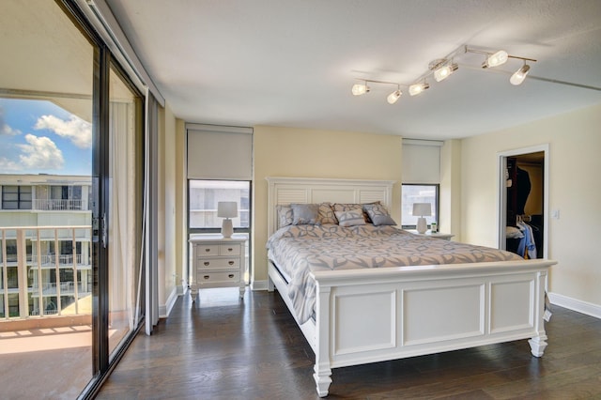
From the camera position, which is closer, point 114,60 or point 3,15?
point 3,15

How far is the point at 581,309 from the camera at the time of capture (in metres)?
3.07

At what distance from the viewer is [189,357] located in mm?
2131

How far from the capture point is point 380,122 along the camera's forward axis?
148 inches

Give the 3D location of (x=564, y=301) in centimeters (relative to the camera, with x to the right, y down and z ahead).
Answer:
(314, 121, 325)

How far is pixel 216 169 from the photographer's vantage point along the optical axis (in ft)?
13.0

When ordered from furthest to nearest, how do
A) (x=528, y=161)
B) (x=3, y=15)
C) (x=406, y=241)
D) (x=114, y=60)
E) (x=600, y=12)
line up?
(x=528, y=161) > (x=406, y=241) > (x=114, y=60) > (x=600, y=12) > (x=3, y=15)

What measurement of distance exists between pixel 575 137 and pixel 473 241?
2.01 m

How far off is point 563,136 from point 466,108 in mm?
1282

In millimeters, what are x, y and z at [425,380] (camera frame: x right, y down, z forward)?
(862, 1243, 1878)

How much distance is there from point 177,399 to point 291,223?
219 cm

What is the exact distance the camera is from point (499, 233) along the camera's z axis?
4.12 m

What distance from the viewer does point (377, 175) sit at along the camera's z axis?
438 cm

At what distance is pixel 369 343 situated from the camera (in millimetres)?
1829

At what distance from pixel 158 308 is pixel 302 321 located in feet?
5.49

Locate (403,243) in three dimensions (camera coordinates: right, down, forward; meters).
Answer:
(1.04, 0.44, 2.77)

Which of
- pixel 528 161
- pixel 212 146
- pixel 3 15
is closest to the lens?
pixel 3 15

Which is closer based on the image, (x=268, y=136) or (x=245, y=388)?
(x=245, y=388)

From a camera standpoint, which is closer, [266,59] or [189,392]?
[189,392]

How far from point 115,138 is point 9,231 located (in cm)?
107

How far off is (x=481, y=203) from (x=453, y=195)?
0.46 metres

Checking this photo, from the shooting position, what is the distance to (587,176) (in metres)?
3.08

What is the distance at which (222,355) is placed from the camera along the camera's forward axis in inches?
85.0
